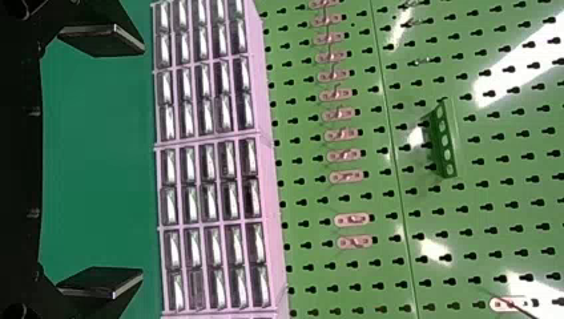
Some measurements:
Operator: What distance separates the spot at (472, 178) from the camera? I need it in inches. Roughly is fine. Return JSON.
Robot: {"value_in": 25}
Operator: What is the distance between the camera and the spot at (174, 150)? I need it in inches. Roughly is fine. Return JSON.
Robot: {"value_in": 23}
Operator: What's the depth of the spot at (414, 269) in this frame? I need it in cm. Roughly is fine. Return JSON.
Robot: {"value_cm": 62}
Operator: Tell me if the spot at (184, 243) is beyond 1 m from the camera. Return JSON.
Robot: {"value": false}
